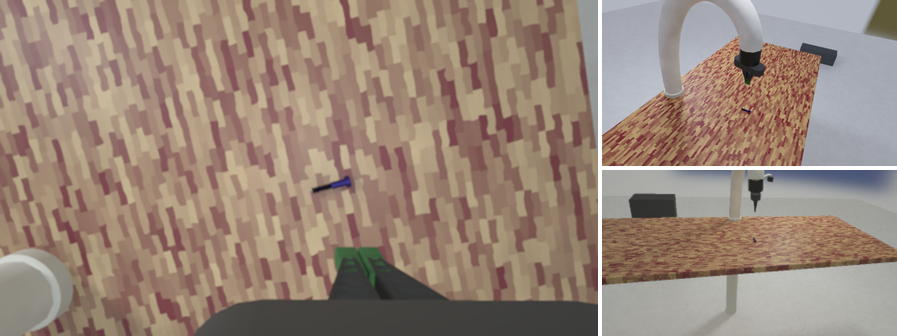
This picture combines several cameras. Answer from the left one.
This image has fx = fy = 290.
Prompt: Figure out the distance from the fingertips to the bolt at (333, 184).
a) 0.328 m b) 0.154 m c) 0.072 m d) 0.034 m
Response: b) 0.154 m

